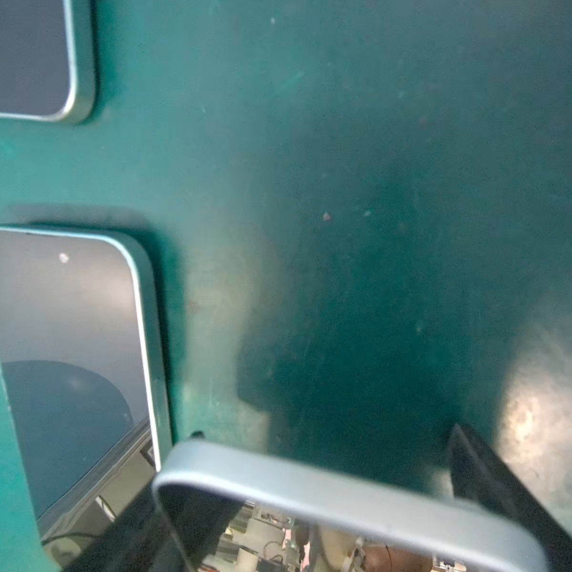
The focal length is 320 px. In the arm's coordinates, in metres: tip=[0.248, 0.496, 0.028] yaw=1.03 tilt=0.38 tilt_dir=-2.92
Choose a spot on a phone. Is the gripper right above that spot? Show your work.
Phone: at (67, 287)
Where the gripper would land: (329, 420)
Error right in the picture ≈ -0.089 m
Error up in the picture ≈ 0.040 m
Picture right, in the arm's axes = (cos(yaw), sin(yaw)) = (cos(1.03), sin(1.03)) = (0.515, 0.857)
Picture up, in the arm's axes = (-sin(yaw), cos(yaw)) = (-0.857, 0.515)
Move = error right × picture right + error up × picture up = -0.089 × (0.515, 0.857) + 0.040 × (-0.857, 0.515) = (-0.080, -0.056) m
Target = tip + move = (0.248, 0.496) + (-0.080, -0.056) = (0.168, 0.440) m
Length of the move = √((-0.080)² + (-0.056)²) = 0.098 m
Lined up (within 0.02 m)? 0.098 ≥ 0.02, so no
